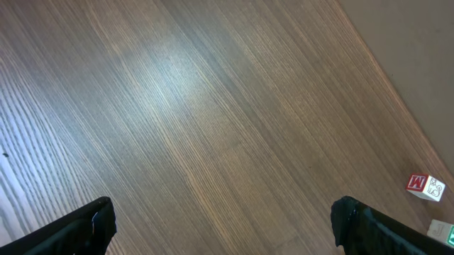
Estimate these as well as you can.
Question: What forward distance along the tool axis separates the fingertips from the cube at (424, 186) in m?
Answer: approx. 0.203 meters

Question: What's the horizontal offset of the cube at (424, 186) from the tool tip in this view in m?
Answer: right: 0.301 meters

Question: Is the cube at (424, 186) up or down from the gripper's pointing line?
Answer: down

